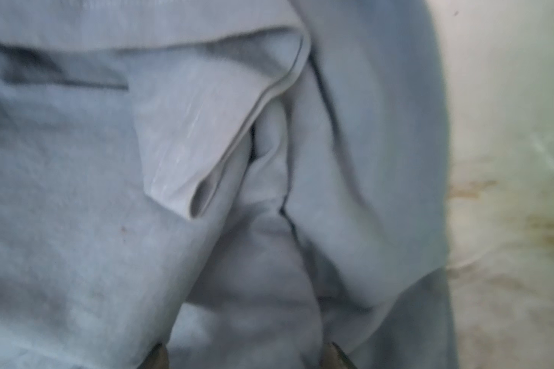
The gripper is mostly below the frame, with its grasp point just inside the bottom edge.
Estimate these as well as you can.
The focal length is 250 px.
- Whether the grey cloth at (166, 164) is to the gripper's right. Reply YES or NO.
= NO
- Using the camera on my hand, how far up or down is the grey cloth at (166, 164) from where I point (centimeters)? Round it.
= up by 6
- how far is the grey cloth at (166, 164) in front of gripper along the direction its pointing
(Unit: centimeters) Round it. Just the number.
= 2
